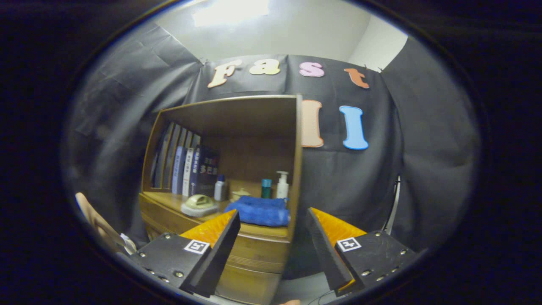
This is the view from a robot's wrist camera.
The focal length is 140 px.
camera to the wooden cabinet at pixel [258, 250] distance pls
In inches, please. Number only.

9.4

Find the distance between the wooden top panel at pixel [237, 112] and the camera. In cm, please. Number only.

43.5

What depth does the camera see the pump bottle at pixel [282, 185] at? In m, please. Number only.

0.542

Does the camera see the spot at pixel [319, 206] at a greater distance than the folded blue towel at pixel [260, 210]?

Yes.

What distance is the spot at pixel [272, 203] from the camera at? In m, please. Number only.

0.412

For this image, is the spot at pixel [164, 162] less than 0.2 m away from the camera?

No.

